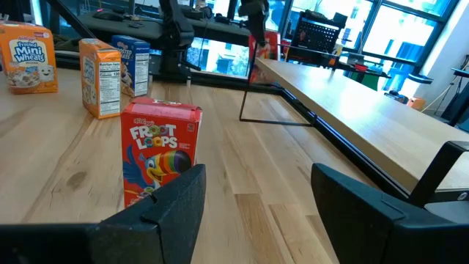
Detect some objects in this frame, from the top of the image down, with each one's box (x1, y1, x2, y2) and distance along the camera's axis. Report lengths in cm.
- orange cereal box: [0, 21, 58, 94], 43.1 cm
- blue cereal box: [111, 35, 149, 98], 50.2 cm
- orange cereal box: [79, 39, 121, 119], 38.4 cm
- red cereal box: [121, 98, 202, 208], 23.4 cm

